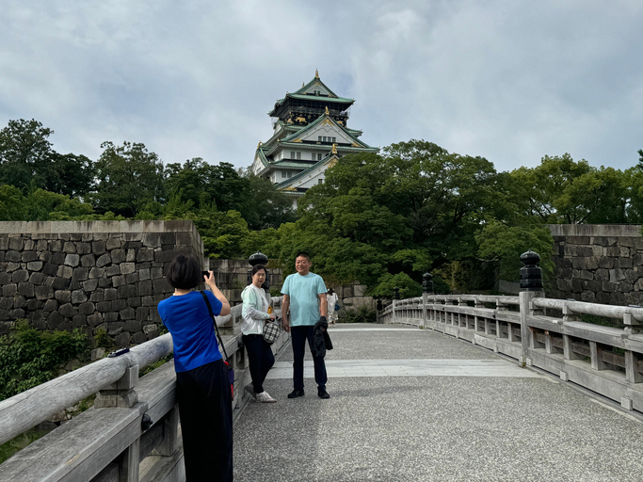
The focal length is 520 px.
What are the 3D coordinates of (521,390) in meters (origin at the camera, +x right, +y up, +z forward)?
(2.19, -1.64, 5.63)

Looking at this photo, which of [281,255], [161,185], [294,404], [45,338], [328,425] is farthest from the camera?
[161,185]

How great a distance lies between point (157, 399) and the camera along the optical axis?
2.76 metres

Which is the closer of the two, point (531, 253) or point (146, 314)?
point (531, 253)

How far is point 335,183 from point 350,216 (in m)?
3.63

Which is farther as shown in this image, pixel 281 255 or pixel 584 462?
pixel 281 255

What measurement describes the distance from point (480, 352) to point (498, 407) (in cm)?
389

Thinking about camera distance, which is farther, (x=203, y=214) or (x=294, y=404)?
(x=203, y=214)

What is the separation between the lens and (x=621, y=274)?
23534 millimetres

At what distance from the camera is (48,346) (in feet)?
54.8

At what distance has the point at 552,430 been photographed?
416cm

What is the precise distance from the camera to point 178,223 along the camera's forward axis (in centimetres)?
1705

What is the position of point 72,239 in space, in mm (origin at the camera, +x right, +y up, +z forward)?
(-8295, 48, 17288)

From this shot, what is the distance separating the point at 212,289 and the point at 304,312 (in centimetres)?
214

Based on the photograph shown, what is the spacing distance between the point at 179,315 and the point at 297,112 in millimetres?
59368

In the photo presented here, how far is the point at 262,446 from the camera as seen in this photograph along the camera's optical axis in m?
3.98

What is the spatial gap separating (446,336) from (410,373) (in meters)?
5.11

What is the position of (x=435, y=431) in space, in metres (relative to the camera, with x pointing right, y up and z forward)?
(0.93, -1.56, 4.21)

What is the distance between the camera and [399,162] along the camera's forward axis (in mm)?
24854

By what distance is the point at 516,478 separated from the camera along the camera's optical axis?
3.20m

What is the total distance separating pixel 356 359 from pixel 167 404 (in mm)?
5548

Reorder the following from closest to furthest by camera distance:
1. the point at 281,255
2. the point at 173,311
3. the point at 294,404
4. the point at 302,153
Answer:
the point at 173,311 → the point at 294,404 → the point at 281,255 → the point at 302,153

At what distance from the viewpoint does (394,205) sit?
995 inches
